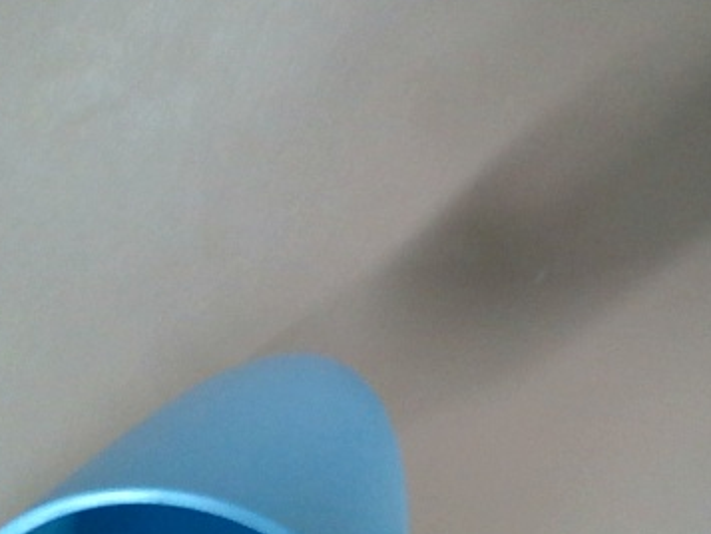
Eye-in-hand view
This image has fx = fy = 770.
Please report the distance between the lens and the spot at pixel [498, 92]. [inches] That's 12.8 inches.
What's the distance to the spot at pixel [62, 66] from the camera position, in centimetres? 34.2 centimetres.
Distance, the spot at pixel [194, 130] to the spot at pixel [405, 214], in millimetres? Looks like 97 millimetres.
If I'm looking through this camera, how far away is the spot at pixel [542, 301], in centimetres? I'd say 35.2 centimetres.
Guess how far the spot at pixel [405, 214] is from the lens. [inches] Looks like 13.6 inches.
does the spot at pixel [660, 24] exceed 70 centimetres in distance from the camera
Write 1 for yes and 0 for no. 0
